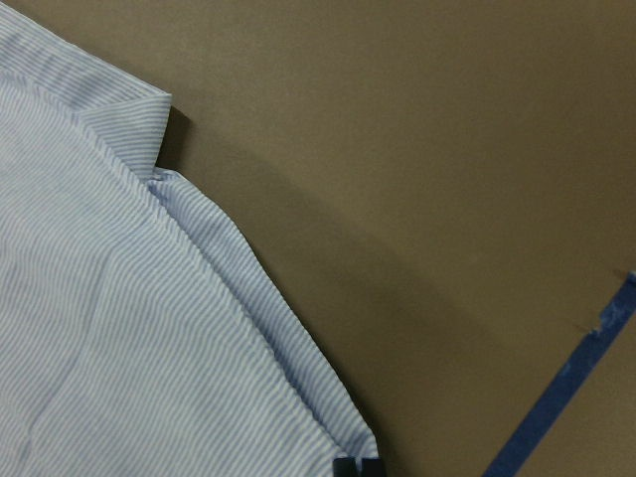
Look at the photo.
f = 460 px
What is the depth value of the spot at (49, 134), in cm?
It's about 23.7 centimeters away.
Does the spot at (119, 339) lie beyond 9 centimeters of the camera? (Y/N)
Y
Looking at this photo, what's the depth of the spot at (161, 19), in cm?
Roughly 25.1 centimeters.
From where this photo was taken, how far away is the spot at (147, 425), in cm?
Depth: 19.4 centimeters.
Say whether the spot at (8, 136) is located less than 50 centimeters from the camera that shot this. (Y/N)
Y
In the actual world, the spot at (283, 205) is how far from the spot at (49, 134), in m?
roughly 0.129 meters
